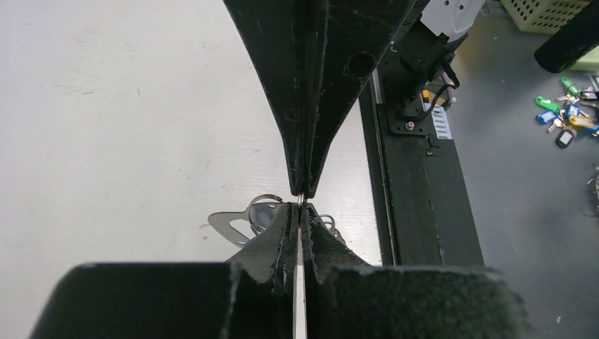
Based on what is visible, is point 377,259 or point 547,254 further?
point 547,254

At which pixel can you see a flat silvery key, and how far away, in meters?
(227, 224), 0.392 meters

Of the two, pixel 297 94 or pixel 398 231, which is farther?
pixel 398 231

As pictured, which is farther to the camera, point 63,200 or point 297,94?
point 63,200

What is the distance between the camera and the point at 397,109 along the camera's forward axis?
0.51m

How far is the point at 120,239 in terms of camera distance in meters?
0.37

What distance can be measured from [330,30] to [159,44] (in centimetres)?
50.2

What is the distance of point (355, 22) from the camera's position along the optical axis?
8.0 cm

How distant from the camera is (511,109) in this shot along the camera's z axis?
1.889 feet

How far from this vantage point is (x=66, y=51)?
0.46 meters

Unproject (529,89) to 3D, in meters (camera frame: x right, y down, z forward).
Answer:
(0.454, -0.166, 0.609)

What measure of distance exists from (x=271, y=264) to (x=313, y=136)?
0.189 ft

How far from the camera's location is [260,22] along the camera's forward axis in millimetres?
86

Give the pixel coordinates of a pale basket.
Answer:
(551,10)

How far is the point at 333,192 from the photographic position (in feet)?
1.44

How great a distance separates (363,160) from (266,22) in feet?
1.31

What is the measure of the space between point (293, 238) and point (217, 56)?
47.5cm

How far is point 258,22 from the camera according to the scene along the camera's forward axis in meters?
0.09

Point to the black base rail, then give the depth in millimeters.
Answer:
(417, 176), 476 millimeters

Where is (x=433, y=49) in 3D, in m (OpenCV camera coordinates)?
(0.181, -0.171, 0.425)
